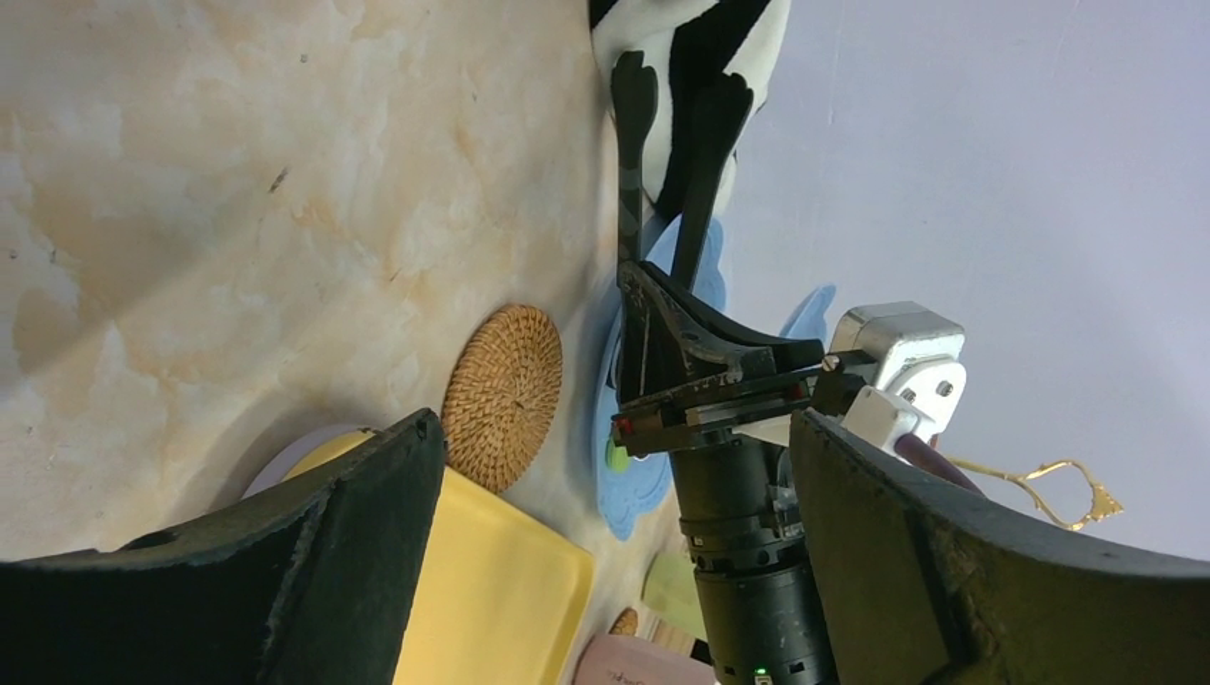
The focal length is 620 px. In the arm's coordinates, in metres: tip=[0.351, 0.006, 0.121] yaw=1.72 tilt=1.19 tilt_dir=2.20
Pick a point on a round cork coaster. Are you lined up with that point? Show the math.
Round cork coaster: pixel (501, 393)
Spot straight below the gripper: (297, 345)
Error right in the image: about 0.098 m
Error up in the image: about -0.065 m
Image right, in the arm's axes = (cos(yaw), sin(yaw)) = (cos(1.72), sin(1.72)) = (-0.149, 0.989)
Image up, in the arm's axes = (-sin(yaw), cos(yaw)) = (-0.989, -0.149)
Move = error right * image right + error up * image up = 0.098 * (-0.149, 0.989) + (-0.065) * (-0.989, -0.149) = (0.050, 0.107) m
Goal = tip + move = (0.351, 0.006) + (0.050, 0.107) = (0.401, 0.113) m
Length of the move = sqrt(0.050^2 + 0.107^2) = 0.118 m
Lined up (within 0.02 m)? 0.118 >= 0.02, so no
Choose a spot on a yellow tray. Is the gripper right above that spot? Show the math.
Yellow tray: pixel (505, 574)
Spot straight below the gripper: (297, 345)
Error right in the image: about 0.092 m
Error up in the image: about -0.177 m
Image right, in the arm's axes = (cos(yaw), sin(yaw)) = (cos(1.72), sin(1.72)) = (-0.149, 0.989)
Image up, in the arm's axes = (-sin(yaw), cos(yaw)) = (-0.989, -0.149)
Move = error right * image right + error up * image up = 0.092 * (-0.149, 0.989) + (-0.177) * (-0.989, -0.149) = (0.161, 0.117) m
Goal = tip + move = (0.351, 0.006) + (0.161, 0.117) = (0.512, 0.123) m
Length of the move = sqrt(0.161^2 + 0.117^2) = 0.199 m
Lined up (within 0.02 m)? 0.199 >= 0.02, so no
